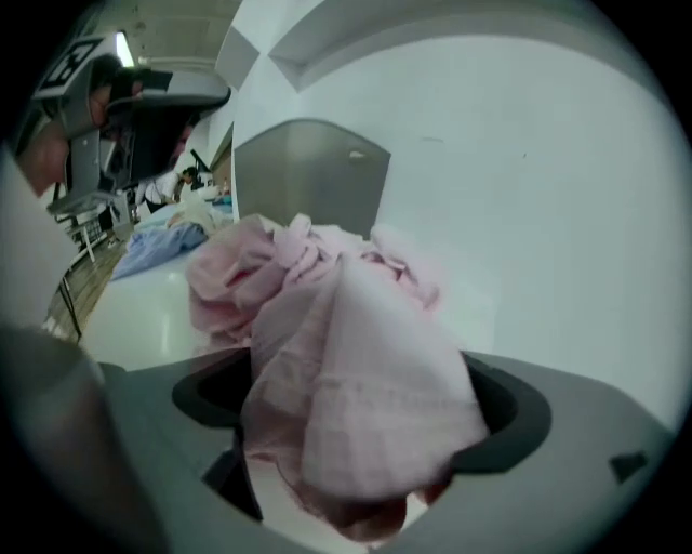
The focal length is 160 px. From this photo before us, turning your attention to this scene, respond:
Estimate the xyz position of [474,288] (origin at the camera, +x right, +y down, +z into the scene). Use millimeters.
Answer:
(242, 27, 262)

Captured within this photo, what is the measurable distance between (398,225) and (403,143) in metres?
0.181

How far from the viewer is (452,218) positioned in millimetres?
263

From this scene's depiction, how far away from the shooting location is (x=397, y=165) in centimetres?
30.8

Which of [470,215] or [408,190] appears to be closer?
[470,215]

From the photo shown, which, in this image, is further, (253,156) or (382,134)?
(382,134)

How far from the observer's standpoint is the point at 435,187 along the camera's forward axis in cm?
27.0

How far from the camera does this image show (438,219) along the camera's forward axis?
28.3cm

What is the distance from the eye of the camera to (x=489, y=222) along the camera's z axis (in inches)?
8.64

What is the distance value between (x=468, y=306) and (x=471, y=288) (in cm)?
3.8

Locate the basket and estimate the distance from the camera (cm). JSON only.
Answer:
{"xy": [315, 173], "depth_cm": 26.3}

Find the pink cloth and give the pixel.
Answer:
(357, 356)

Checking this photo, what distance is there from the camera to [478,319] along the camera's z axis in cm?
26.2

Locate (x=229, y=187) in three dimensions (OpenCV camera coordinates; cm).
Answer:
(-122.3, -91.0, 138.6)

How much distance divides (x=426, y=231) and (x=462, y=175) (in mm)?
125

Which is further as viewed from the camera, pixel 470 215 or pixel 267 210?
pixel 267 210

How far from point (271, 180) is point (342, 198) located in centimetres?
14.4

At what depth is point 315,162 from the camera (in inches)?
9.88

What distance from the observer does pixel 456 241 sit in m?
0.269
